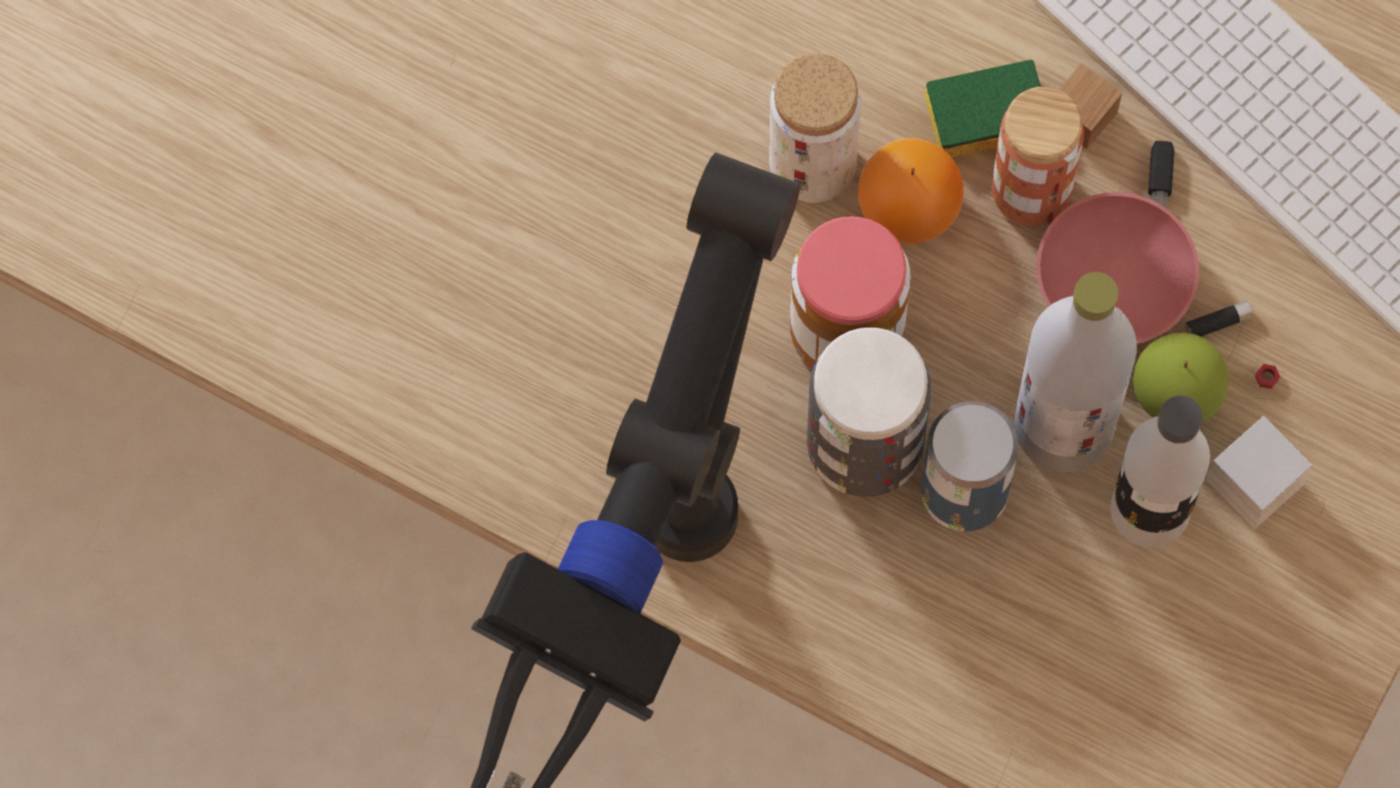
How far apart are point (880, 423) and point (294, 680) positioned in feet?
3.04

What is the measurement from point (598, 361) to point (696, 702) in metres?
0.64

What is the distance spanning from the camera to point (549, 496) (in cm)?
313.9

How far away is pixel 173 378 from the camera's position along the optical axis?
3.83 metres

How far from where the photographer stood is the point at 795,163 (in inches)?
123.29

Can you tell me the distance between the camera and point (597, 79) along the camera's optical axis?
3.24 metres

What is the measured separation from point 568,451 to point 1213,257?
0.52 m

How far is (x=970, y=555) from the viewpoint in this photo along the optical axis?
3.12m

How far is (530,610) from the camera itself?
2.73 m

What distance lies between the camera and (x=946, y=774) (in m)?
3.07

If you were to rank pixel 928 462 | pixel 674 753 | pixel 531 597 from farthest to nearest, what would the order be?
1. pixel 674 753
2. pixel 928 462
3. pixel 531 597

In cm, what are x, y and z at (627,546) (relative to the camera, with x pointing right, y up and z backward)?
(-4.8, -10.1, -275.0)

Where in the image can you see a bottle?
[1075, 377]

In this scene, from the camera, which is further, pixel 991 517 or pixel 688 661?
pixel 688 661

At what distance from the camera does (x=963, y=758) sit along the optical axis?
307.3 centimetres

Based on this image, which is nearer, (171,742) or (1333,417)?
(1333,417)

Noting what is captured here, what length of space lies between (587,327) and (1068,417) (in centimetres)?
39.5

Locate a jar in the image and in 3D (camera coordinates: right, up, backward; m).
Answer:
[868, 412], at (0.121, -0.013, -2.997)

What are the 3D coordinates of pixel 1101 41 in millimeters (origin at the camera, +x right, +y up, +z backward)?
(311, 273, -3232)
